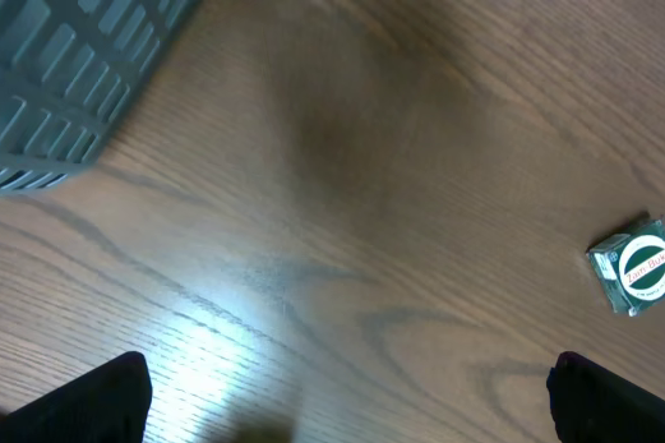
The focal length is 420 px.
To reach the tin at pixel (636, 266), the hand has to go right.
Along the gripper's pointing direction, the tin at pixel (636, 266) lies ahead of the fingertips by 0.232 meters.
